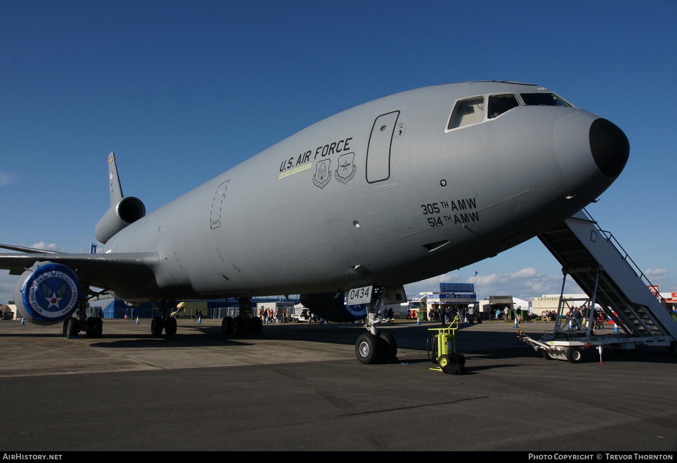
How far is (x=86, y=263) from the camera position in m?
15.8

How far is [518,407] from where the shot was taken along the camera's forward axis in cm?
569

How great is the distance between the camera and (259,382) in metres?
7.62

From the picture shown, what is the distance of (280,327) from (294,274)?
75.9ft

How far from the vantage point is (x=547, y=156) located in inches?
264

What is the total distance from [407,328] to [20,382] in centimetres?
2601

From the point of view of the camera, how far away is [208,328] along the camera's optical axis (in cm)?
2902

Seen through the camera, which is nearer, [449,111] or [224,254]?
[449,111]

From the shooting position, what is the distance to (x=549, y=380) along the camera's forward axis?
315 inches

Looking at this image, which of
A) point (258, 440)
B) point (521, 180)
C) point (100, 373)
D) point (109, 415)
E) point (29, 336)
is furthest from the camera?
point (29, 336)

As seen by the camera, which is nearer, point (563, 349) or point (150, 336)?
point (563, 349)

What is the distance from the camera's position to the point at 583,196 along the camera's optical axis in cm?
685

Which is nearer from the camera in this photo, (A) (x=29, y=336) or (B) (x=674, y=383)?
(B) (x=674, y=383)

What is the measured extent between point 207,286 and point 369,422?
10.5 metres

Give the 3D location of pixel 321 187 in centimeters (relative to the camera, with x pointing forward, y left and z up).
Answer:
(903, 34, 87)

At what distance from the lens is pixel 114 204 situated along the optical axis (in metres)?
24.5

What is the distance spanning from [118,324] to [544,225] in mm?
36892

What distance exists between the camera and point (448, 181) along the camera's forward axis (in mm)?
7379

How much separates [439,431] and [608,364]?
8.26m

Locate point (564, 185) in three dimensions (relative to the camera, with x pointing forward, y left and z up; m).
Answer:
(6.71, -3.30, 0.67)

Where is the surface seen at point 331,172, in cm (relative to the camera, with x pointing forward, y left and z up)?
(892, 14, 115)

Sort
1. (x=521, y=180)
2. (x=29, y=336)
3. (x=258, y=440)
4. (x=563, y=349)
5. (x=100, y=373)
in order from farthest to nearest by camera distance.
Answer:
1. (x=29, y=336)
2. (x=563, y=349)
3. (x=100, y=373)
4. (x=521, y=180)
5. (x=258, y=440)

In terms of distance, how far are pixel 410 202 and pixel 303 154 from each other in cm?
302
